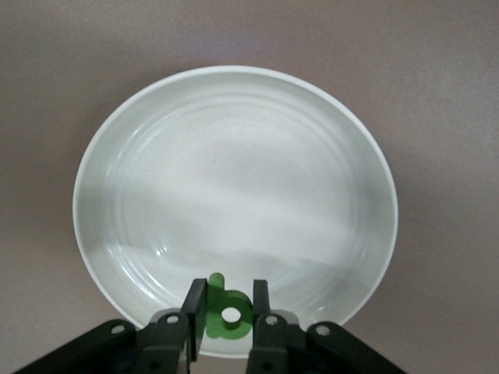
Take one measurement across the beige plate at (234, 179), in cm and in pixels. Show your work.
Real size ≈ 19.0 cm
Edge pixels: (73, 195), (396, 198)
Size in pixels = √((396 − 73)² + (198 − 195)²) = 323 px
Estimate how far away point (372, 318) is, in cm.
23.6
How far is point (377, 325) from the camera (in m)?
0.238
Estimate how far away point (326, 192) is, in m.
0.197
